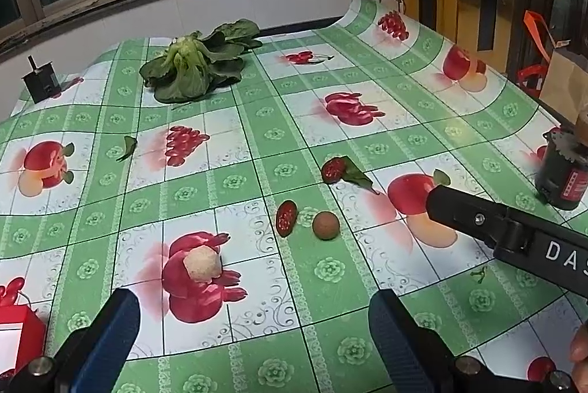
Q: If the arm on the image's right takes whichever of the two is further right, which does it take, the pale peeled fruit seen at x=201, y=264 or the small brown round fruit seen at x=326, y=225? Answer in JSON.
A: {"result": "the small brown round fruit"}
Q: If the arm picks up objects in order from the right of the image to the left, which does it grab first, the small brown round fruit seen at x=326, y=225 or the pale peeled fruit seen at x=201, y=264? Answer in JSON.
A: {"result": "the small brown round fruit"}
